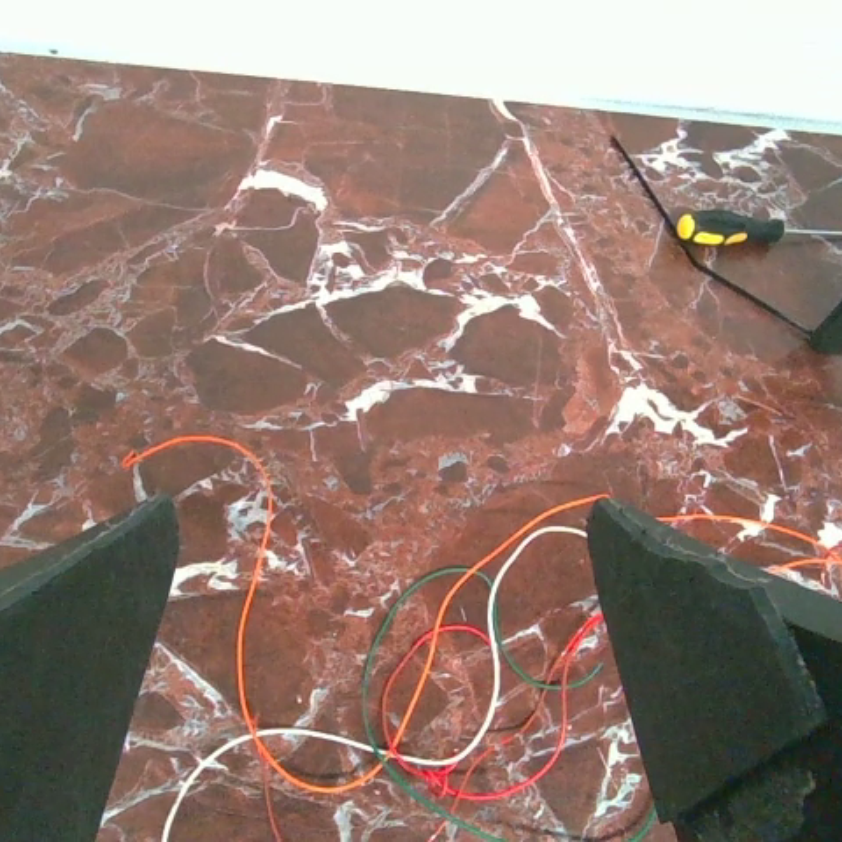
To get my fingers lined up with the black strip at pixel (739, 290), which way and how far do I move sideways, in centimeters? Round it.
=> right 26 cm
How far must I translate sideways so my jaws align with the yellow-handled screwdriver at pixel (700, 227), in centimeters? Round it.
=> right 23 cm
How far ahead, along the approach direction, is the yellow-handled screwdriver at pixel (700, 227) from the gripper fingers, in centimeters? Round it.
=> 34 cm
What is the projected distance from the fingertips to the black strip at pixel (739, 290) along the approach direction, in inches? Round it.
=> 12 in
